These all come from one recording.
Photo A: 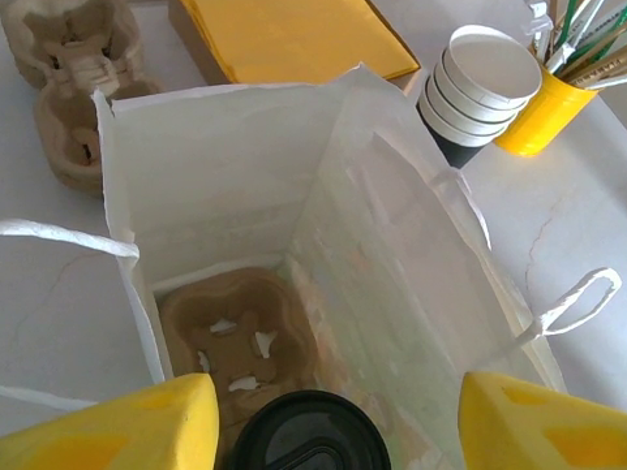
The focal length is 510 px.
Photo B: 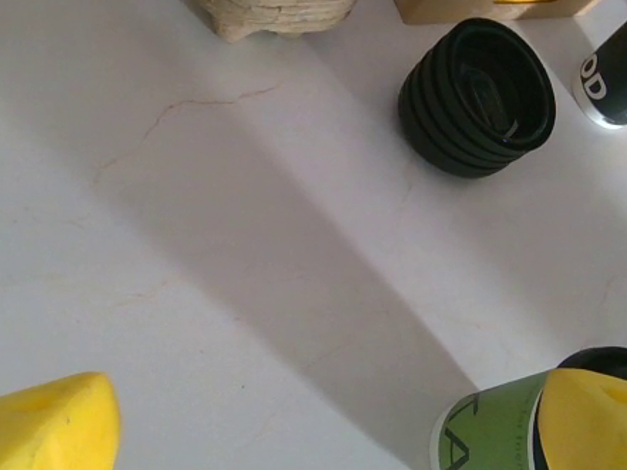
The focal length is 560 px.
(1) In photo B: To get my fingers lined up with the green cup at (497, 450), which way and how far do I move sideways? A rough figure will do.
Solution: Around 3 inches right.
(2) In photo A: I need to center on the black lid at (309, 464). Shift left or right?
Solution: Left.
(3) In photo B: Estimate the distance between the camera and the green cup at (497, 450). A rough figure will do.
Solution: The camera is 9 inches from the green cup at (497, 450).
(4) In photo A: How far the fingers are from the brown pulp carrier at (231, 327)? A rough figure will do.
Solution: About 13 inches straight-line.
